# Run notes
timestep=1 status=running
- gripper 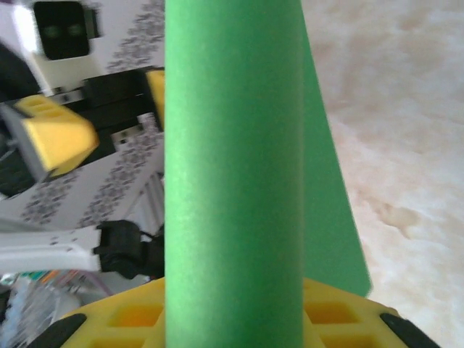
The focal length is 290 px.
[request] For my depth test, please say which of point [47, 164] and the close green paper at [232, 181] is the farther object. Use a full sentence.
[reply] Comparing the close green paper at [232, 181] and point [47, 164], the more distant object is point [47, 164].
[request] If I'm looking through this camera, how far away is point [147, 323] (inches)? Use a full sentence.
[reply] The depth at point [147, 323] is 2.9 inches.
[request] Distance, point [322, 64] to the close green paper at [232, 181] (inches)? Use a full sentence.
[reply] A string stretched from point [322, 64] to the close green paper at [232, 181] would measure 19.5 inches.
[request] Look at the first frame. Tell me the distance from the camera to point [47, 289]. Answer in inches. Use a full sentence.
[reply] The depth at point [47, 289] is 30.4 inches.
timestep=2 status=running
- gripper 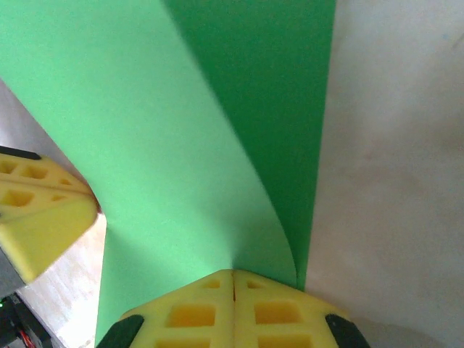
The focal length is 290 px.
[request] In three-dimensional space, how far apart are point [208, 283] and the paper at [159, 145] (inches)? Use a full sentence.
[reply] The 3D distance between point [208, 283] and the paper at [159, 145] comes to 1.8 inches.
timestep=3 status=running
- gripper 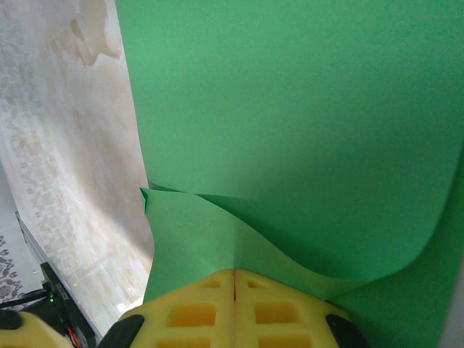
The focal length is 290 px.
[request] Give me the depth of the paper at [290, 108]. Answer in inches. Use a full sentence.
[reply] Seen from the camera, the paper at [290, 108] lies at a depth of 2.4 inches.
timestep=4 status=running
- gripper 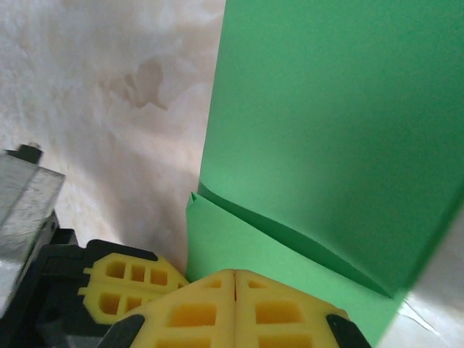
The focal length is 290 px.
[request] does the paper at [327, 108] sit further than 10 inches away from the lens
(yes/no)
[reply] no
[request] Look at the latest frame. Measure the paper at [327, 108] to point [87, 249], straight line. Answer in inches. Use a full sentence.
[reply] The direct distance between the paper at [327, 108] and point [87, 249] works out to 5.4 inches.
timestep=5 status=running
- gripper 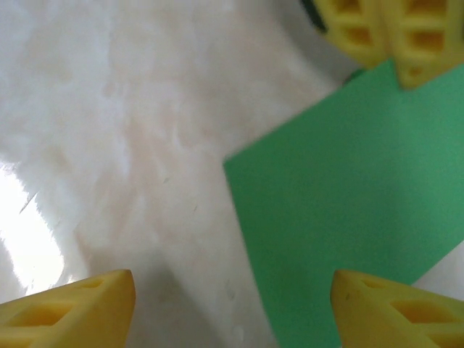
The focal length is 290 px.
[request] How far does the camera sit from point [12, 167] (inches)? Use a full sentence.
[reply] The camera is separated from point [12, 167] by 4.1 inches.
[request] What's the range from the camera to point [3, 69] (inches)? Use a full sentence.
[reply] Relative to the camera, point [3, 69] sits at a depth of 4.3 inches.
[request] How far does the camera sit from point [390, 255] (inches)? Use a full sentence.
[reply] The depth of point [390, 255] is 4.7 inches.
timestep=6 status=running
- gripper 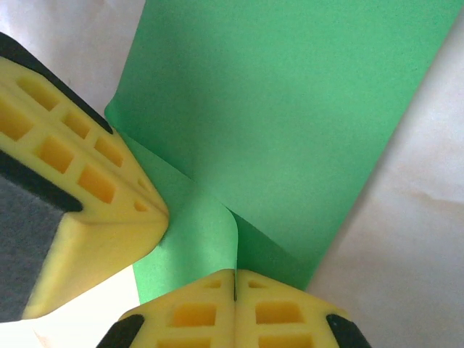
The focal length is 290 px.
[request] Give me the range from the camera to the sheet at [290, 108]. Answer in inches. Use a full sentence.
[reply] From the viewpoint of this photo, the sheet at [290, 108] is 3.4 inches away.
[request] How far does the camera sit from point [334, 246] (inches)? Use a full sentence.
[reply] The z-distance from the camera to point [334, 246] is 3.2 inches.
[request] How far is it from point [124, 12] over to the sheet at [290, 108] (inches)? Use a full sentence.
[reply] From point [124, 12] to the sheet at [290, 108] it is 3.2 inches.
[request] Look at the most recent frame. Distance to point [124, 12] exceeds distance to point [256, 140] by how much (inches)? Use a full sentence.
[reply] The additional distance from the camera to point [124, 12], beyond point [256, 140], is 0.9 inches.
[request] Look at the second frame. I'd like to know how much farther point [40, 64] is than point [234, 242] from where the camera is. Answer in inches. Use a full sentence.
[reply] The front-to-back separation from point [234, 242] back to point [40, 64] is 1.4 inches.
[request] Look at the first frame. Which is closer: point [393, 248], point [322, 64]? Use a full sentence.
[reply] Depth-wise, of point [393, 248] and point [322, 64], the nearer is point [393, 248].
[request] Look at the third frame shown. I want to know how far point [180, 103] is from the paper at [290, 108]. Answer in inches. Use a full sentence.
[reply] Point [180, 103] and the paper at [290, 108] sit about 1.5 inches from each other.
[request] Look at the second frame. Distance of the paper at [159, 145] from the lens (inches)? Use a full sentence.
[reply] The paper at [159, 145] has a depth from the camera of 3.6 inches.
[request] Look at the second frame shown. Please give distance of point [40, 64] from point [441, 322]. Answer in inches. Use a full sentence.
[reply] A string stretched from point [40, 64] to point [441, 322] would measure 6.3 inches.
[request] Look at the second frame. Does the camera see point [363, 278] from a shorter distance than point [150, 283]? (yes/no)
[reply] yes
